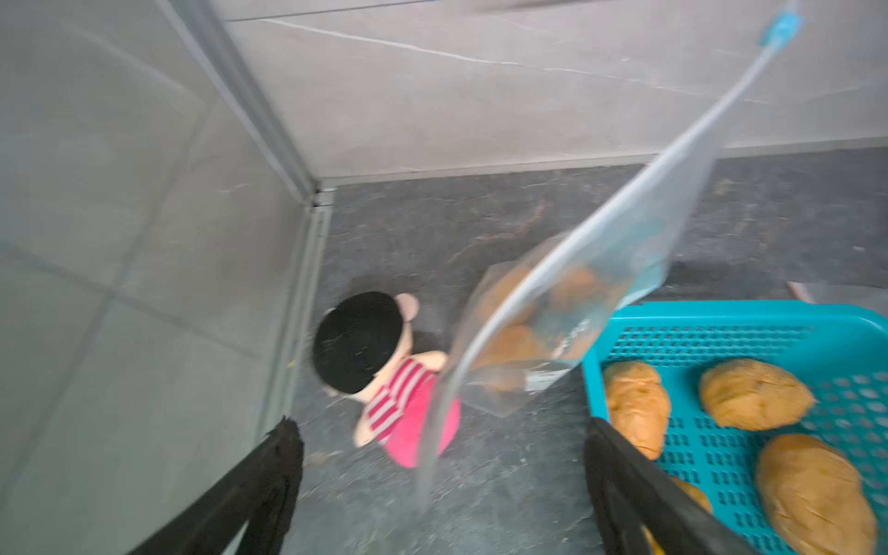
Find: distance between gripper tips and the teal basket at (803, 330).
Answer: 38 centimeters.
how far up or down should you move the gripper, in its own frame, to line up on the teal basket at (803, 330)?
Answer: 9 centimeters down.
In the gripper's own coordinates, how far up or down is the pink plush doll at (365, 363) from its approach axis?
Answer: 15 centimeters down.
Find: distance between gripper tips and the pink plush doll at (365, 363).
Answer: 25 centimeters.
